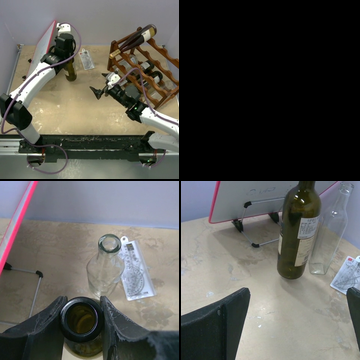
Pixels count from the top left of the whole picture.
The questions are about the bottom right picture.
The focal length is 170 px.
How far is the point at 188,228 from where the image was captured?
2.013ft

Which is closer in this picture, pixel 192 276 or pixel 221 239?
pixel 192 276

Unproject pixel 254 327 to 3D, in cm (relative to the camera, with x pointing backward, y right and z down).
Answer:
(-37.7, -3.5, 12.7)

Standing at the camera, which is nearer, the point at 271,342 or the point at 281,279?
the point at 271,342

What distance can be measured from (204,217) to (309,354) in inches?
23.46

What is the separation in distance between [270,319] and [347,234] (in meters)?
0.458

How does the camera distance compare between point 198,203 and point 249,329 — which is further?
point 198,203

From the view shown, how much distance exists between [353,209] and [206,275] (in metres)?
0.526

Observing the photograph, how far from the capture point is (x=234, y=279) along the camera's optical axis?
1.537 feet

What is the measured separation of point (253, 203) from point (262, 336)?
37.6 cm

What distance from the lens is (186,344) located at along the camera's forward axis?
73 millimetres

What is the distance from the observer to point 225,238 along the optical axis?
1.918 feet

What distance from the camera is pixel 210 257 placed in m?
0.521

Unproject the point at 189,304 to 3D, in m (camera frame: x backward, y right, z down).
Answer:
(-0.413, -0.182, 0.080)

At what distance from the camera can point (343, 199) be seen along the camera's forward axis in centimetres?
33.0

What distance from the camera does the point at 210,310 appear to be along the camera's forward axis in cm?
9.7

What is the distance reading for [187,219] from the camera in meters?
0.676

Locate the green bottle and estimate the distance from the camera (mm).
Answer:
(299, 229), 321 mm

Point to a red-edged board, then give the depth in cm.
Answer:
(250, 195), 46.4 cm
